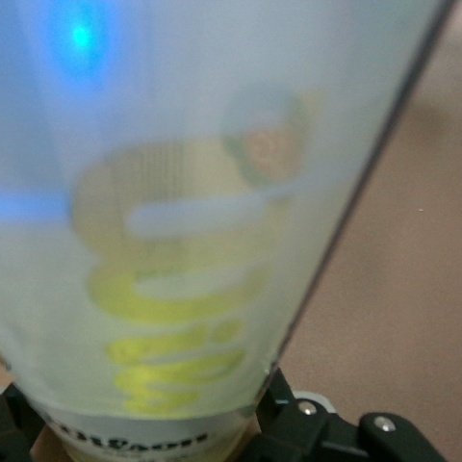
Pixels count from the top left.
Query: Identify whether the end effector should move up or down in the wrist image to point at the can at (187, 242).
Result: up
Query: Is the can at (187, 242) located at the right of the gripper, in this picture? Yes or no?
Result: Yes
